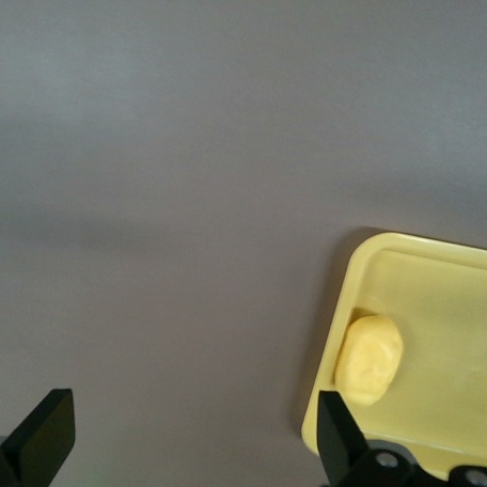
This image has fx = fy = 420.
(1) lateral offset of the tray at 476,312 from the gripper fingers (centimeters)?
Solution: 26.1 cm right
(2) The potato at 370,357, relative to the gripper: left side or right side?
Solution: right
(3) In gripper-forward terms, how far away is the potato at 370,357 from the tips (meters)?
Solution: approximately 0.231 m
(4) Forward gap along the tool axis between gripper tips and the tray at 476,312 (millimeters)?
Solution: approximately 241 mm
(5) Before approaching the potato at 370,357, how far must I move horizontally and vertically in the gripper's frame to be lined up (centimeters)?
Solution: 15.3 cm right, 5.1 cm down
